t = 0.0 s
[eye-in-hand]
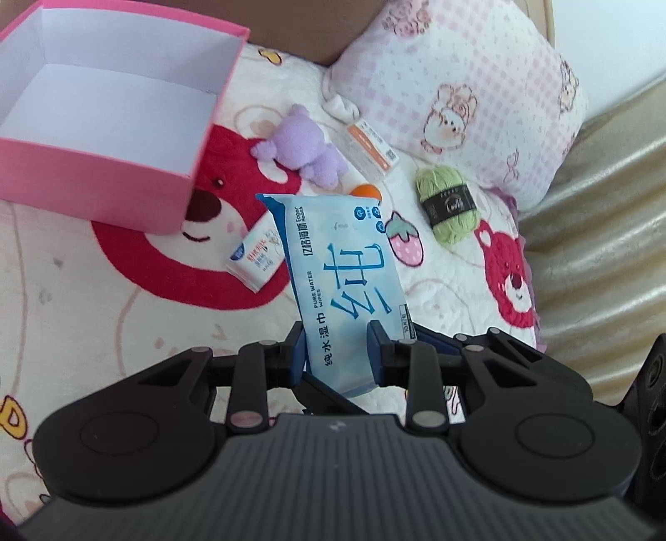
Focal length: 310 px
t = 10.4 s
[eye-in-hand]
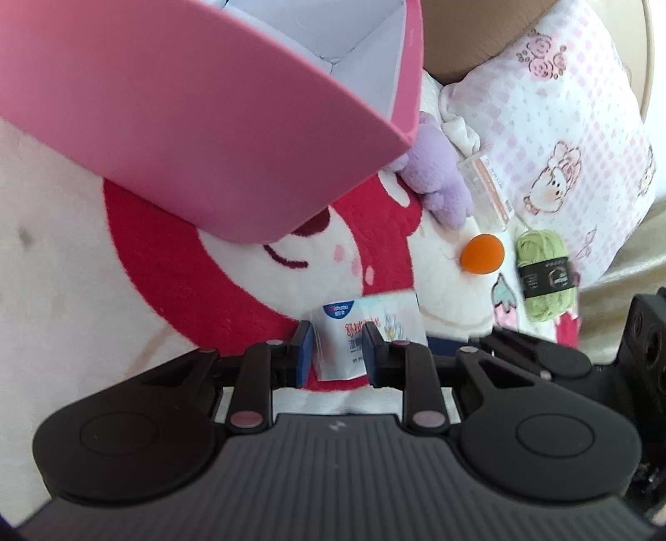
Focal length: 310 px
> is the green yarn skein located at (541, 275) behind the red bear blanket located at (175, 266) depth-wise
yes
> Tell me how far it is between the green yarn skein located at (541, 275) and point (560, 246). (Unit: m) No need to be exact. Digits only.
0.04
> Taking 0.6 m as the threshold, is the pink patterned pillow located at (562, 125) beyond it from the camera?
no
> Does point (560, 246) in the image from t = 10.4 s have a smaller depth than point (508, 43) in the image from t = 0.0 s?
yes
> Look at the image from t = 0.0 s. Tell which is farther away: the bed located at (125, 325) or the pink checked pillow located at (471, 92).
pink checked pillow
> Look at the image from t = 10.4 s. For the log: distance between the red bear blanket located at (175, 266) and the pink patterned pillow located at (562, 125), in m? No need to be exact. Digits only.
0.44
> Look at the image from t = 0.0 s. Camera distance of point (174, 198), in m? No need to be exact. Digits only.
0.18
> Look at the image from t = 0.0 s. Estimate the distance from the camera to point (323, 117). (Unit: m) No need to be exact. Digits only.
0.37
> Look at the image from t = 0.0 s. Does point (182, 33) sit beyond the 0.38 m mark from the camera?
no
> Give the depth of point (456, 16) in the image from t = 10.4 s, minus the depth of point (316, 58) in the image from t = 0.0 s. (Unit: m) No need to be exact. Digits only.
-0.13
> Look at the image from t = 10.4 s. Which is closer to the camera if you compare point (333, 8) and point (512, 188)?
point (333, 8)
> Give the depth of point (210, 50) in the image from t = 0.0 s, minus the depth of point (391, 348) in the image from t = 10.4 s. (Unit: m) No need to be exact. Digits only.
0.13
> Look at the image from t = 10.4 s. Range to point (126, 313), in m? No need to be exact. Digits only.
0.10
